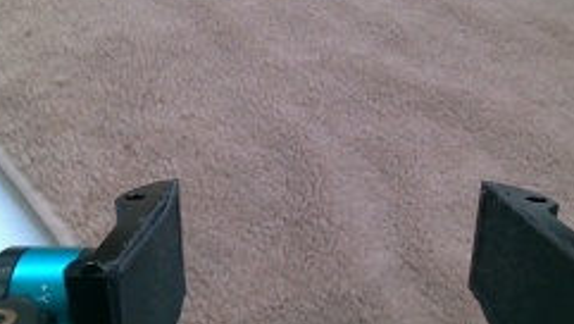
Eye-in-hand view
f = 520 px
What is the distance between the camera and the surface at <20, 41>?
237 millimetres.
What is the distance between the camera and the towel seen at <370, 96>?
232 millimetres.
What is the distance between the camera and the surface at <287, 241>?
183 millimetres.
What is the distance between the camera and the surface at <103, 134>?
210 millimetres.
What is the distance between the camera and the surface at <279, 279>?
174 millimetres.
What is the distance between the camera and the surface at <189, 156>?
204 millimetres.
